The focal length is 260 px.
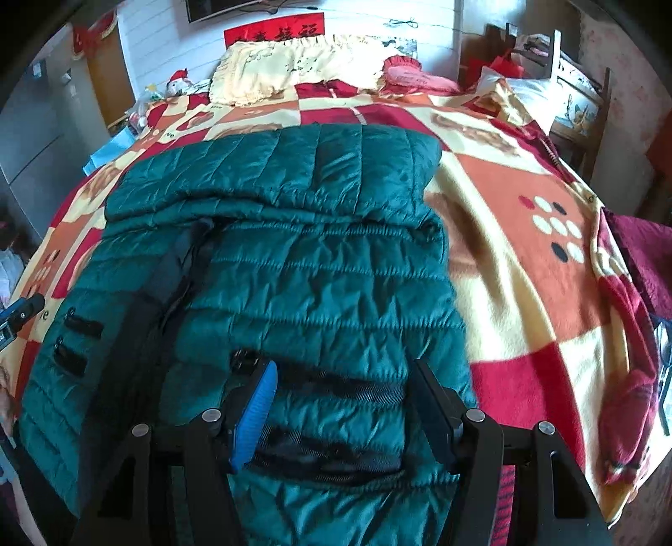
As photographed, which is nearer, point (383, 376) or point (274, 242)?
point (383, 376)

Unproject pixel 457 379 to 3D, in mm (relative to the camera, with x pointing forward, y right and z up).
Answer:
(137, 70, -48)

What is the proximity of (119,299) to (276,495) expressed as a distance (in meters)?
0.223

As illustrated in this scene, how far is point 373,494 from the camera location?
0.106m

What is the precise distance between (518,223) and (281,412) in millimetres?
334

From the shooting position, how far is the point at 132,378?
0.467 ft

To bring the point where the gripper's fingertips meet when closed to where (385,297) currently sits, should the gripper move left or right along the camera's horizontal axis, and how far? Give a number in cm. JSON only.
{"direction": "right", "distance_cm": 3.1}

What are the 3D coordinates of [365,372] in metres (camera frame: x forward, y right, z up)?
(0.148, 0.016, -0.044)

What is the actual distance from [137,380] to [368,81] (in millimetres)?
1187

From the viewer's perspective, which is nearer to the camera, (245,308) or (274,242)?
(245,308)

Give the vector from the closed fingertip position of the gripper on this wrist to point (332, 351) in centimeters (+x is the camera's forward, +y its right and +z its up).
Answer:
(2.6, -0.5, 0.4)

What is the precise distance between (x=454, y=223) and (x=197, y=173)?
0.920 feet

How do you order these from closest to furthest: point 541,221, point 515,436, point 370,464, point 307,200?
point 515,436
point 370,464
point 307,200
point 541,221

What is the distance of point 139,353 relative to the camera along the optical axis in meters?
0.154

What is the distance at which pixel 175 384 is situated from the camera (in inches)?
5.53

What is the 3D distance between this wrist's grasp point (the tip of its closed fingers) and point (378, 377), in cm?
2.9

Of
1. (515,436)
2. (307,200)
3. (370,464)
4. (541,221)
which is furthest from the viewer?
(541,221)

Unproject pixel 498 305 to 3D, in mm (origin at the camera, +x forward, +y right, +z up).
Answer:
(195, 139, -6)

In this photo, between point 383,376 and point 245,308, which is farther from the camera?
point 245,308

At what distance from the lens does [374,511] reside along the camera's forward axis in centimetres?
9.9

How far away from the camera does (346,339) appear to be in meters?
0.159

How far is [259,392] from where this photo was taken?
9.1cm

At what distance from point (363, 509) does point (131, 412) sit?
0.166 m

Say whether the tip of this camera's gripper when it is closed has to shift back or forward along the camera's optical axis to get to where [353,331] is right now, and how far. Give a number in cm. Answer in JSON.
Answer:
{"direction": "forward", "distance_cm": 3.2}

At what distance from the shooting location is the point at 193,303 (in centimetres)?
18.0

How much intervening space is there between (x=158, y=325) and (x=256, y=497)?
147 millimetres

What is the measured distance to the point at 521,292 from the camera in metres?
0.196
